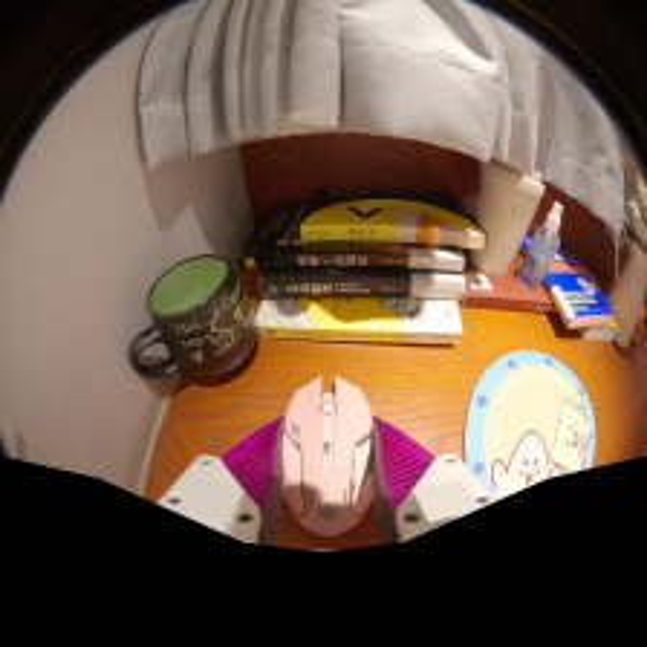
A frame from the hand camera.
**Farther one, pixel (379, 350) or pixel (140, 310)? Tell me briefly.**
Pixel (379, 350).

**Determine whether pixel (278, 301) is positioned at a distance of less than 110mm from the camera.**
No.

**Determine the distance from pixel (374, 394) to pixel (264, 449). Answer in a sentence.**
It's about 130mm.

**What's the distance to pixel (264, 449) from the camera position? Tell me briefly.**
Roughly 110mm from the viewpoint.

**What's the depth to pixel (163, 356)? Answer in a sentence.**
It's about 217mm away.

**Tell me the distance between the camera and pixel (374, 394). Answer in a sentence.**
That's 217mm.

